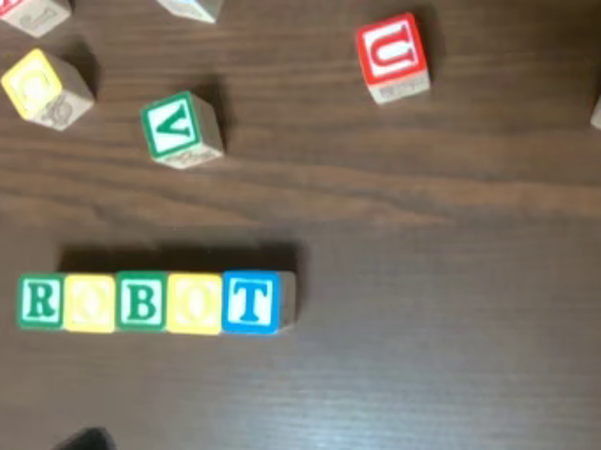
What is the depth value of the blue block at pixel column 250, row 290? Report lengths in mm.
Around 286mm.
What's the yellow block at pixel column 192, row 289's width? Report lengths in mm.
Roughly 29mm.
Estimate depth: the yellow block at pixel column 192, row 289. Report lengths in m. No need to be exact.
Maybe 0.29m.
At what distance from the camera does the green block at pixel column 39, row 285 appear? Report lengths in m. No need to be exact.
That's 0.31m.
